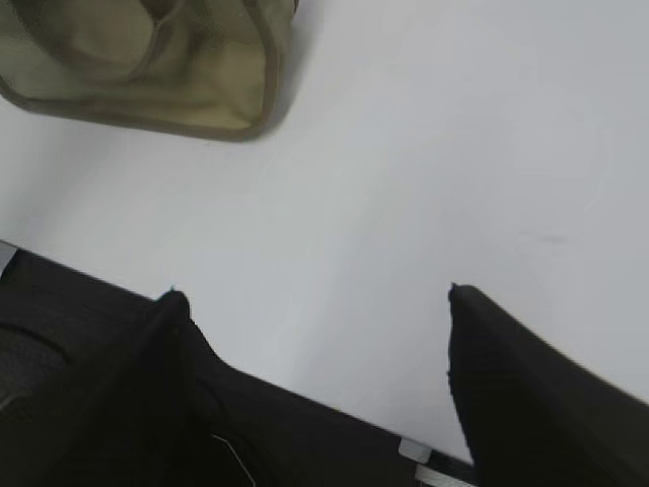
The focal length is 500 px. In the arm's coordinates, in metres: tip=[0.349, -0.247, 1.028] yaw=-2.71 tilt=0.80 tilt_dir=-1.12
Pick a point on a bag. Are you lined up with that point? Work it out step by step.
Bag: pixel (153, 71)
Where the gripper would land if lowered vertically: (322, 388)
Gap right in the image ≈ -0.130 m
Gap up in the image ≈ 0.236 m
Image right, in the arm's axes = (cos(yaw), sin(yaw)) = (cos(-2.71), sin(-2.71)) = (-0.908, -0.418)
Image up, in the arm's axes = (-sin(yaw), cos(yaw)) = (0.418, -0.908)
Move = gap right * image right + gap up * image up = -0.130 * (-0.908, -0.418) + 0.236 * (0.418, -0.908) = (0.217, -0.160) m
New position = tip + move = (0.349, -0.247) + (0.217, -0.160) = (0.566, -0.407) m
Length of the move = sqrt(0.217^2 + (-0.160)^2) = 0.270 m
Lined up (within 0.02 m)? 0.270 >= 0.02, so no
